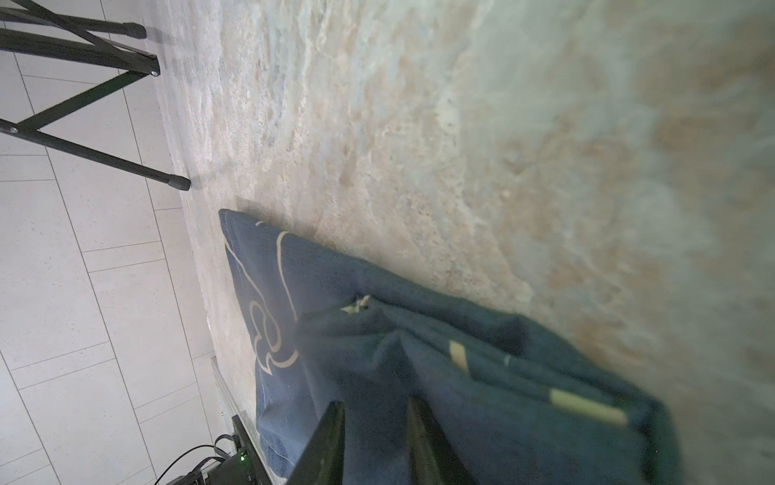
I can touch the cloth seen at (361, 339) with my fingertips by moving 0.8 cm left, 1.0 cm up and 2.0 cm forward.
